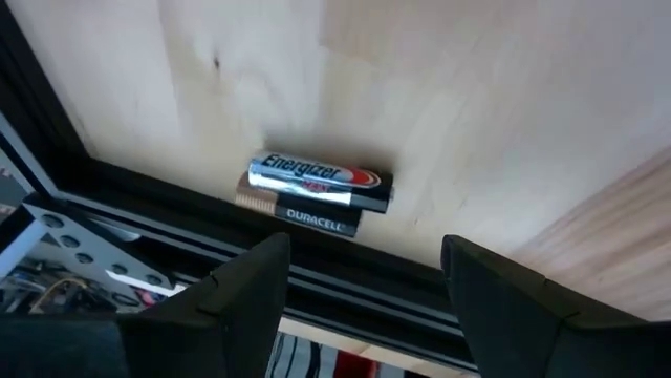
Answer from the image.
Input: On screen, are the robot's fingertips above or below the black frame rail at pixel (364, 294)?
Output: In the camera image, the robot's fingertips are above the black frame rail at pixel (364, 294).
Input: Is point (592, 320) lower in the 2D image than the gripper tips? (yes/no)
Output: Yes.
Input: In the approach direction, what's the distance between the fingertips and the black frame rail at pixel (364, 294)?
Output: Around 4.2 centimetres to go.
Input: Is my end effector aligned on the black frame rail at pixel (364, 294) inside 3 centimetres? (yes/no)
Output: no
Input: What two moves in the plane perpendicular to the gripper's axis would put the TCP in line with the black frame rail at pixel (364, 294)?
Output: It's 0.2 centimetres right and 4.8 centimetres down in the gripper's frame.
